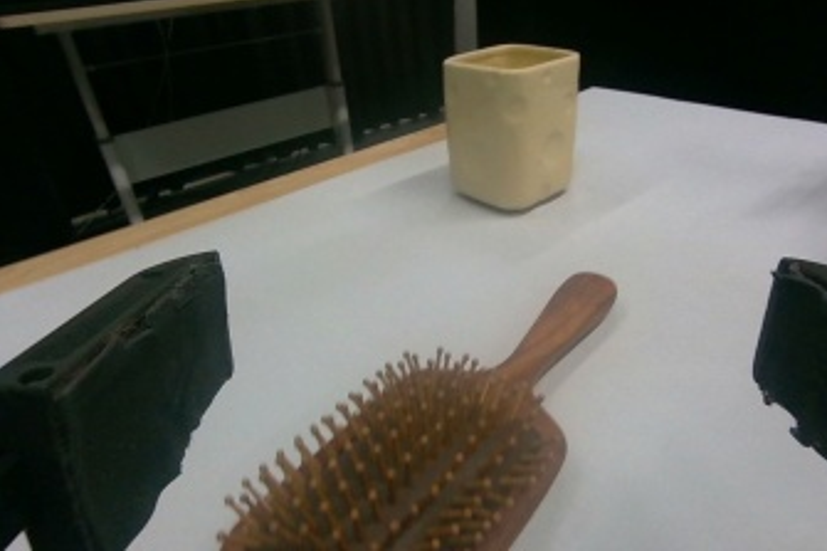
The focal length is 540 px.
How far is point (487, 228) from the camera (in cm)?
40.5
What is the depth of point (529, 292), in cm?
33.0
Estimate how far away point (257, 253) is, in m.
0.394
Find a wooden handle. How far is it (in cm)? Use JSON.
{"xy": [578, 307], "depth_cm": 28.5}
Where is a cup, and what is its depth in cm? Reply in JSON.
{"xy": [512, 82], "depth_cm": 36.5}
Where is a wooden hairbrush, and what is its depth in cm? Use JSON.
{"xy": [428, 473], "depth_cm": 18.5}
